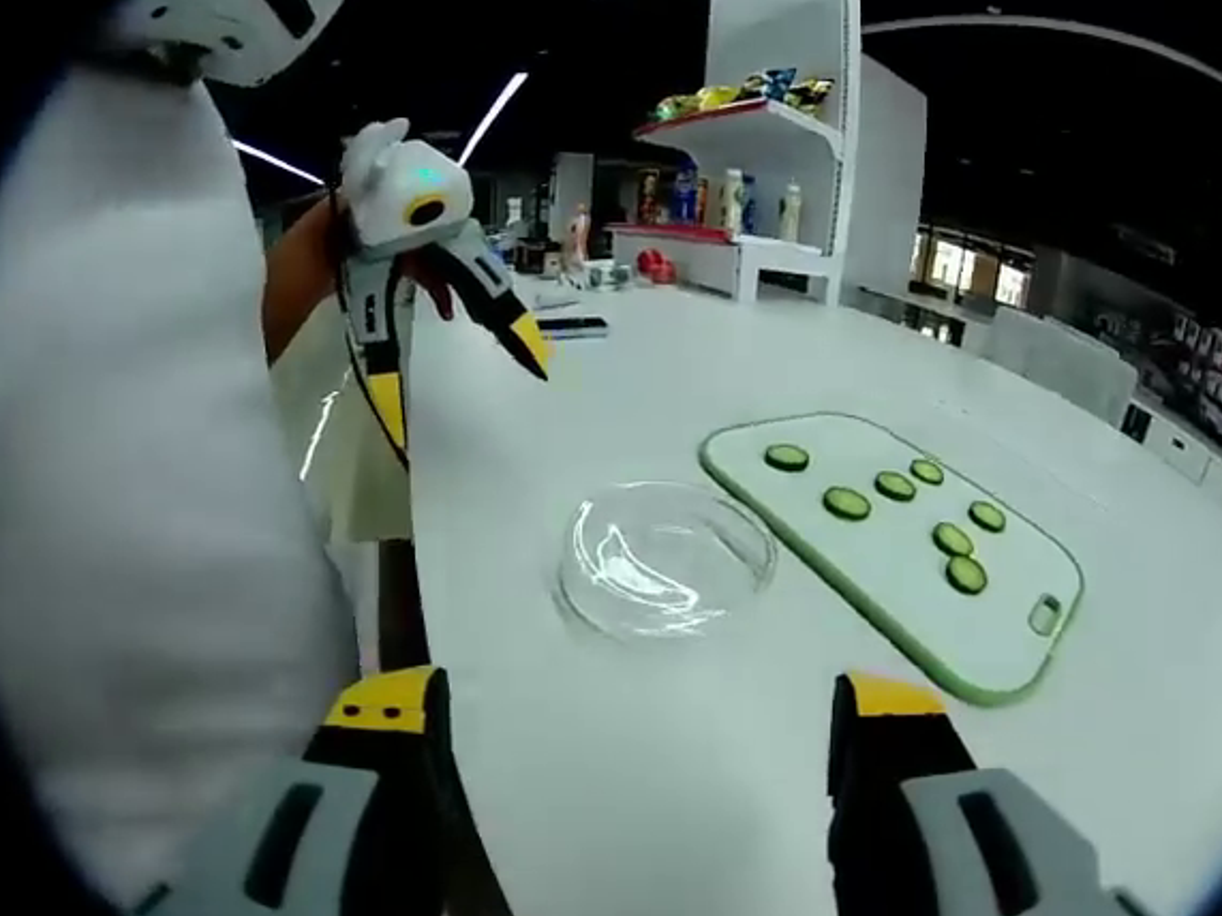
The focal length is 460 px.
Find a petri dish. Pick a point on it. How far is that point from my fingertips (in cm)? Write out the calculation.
Where the fingertips would meet: at (679, 648), depth ≈ 12.8 cm
Petri dish: at (666, 557), depth ≈ 23.4 cm
Ahead = object depth - fingertip depth = 23.4 - 12.8 = 10.6 cm
Right of the fingertips ≈ 0.2 cm
Down from the fingertips ≈ -0.6 cm
Distance = sqrt(ahead^2 + right^2 + down^2) = sqrt(10.6^2 + 0.2^2 + (-0.6)^2) = 10.6 cm
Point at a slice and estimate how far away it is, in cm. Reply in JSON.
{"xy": [842, 501], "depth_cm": 26.7}
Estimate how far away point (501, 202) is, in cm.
509.1
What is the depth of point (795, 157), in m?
1.043
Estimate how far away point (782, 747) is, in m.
0.139
